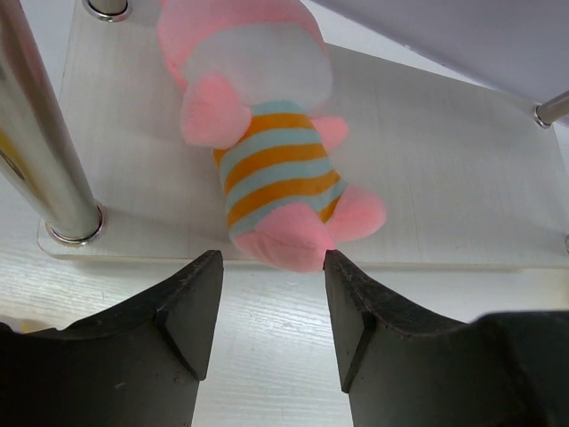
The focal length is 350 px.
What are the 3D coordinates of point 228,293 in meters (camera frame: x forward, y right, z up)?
(0.281, -0.048, -0.060)

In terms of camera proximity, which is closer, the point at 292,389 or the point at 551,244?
the point at 292,389

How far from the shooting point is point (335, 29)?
1.327 ft

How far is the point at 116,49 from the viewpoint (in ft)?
0.763

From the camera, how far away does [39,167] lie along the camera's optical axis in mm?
112

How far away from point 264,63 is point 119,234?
0.126m

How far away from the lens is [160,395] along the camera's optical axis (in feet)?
0.252

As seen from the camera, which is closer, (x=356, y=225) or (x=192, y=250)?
(x=356, y=225)

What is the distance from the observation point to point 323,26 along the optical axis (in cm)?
39.6

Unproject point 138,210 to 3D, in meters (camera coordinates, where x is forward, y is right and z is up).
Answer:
(0.210, -0.090, 0.005)

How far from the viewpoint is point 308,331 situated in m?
0.298

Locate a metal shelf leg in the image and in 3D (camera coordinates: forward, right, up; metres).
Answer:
[44, 151], at (0.107, -0.075, 0.021)

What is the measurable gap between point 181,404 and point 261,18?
166 mm

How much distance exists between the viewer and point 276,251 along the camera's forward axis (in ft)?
0.549

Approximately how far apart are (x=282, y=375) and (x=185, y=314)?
0.696 ft

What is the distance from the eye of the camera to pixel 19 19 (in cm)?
7.6

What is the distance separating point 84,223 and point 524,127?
0.437 meters
